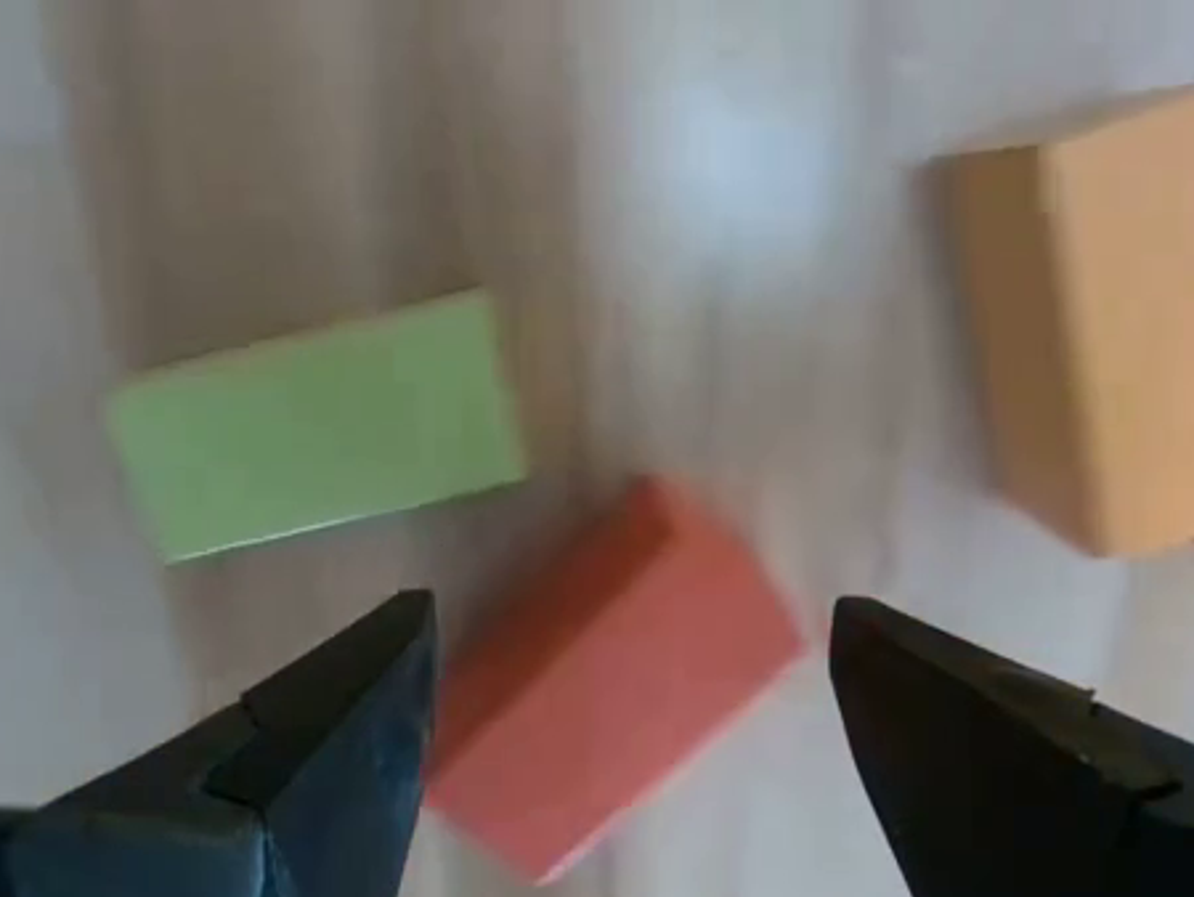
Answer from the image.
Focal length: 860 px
To slide the green block @ 314,423 away from the red block @ 611,662, which way should I push it, left or right, from the camera's view?
1: right 2: left
2: left

Treating the picture as a map oriented with south at the top, which is further south: the red block @ 611,662 or the orange block @ 1134,314?
1: the red block 2: the orange block
2: the orange block

On a slide of this picture viewed from its printed side, which way from the orange block @ 1134,314 is the green block @ 314,423, right or left?
1: right 2: left
2: left

If a detector's box slid from the red block @ 611,662 onto the orange block @ 1134,314 by mistake, did it slide left or right?
1: left 2: right
2: right

If this picture were rotated 90 degrees counterclockwise, which of the green block @ 314,423 or the red block @ 611,662 would be further left?
1: the red block 2: the green block
2: the green block

